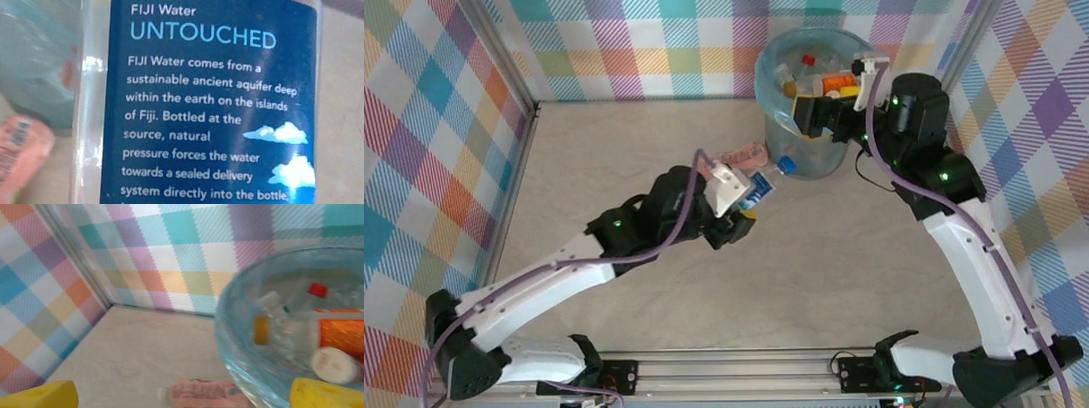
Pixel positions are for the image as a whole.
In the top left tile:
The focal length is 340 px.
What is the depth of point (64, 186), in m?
0.411
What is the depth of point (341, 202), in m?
0.381
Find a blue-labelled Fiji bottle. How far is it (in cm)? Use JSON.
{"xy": [205, 149], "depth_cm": 5.7}
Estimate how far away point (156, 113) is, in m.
0.058
